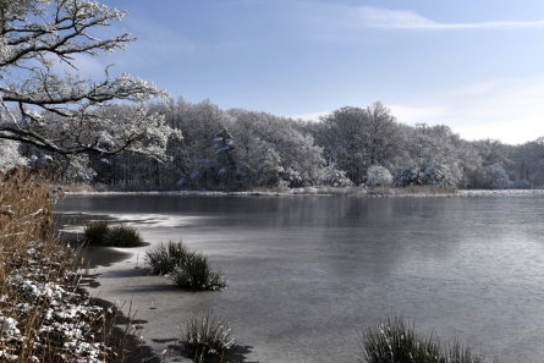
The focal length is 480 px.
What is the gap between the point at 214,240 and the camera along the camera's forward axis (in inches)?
532

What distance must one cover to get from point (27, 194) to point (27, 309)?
5.19 m

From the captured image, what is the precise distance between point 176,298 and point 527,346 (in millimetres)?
4505

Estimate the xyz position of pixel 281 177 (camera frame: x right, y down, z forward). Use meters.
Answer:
(1.15, -0.44, 57.24)

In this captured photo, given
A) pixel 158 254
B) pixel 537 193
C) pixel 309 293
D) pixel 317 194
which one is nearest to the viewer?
pixel 309 293

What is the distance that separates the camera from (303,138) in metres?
60.6

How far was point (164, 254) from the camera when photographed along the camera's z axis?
28.7 ft

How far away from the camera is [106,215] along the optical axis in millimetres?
20718

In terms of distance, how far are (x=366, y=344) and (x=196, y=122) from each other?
6675 centimetres

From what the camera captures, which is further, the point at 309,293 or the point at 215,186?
the point at 215,186

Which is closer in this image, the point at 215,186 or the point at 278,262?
the point at 278,262

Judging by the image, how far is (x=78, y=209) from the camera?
24.8 meters

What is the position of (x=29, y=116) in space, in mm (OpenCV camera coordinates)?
(-6050, -1619, 11729)

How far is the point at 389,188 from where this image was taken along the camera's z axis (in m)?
49.9

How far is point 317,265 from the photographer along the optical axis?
983 cm

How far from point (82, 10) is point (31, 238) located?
6179 millimetres

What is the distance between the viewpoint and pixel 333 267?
968 cm

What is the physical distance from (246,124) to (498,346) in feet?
207

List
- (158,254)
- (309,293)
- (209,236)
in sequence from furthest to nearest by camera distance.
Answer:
1. (209,236)
2. (158,254)
3. (309,293)

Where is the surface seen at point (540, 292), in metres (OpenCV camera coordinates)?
(4.26, 1.76, 7.75)

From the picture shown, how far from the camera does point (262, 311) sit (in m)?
6.49

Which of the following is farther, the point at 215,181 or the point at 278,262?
the point at 215,181

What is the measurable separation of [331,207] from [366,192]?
20.4m
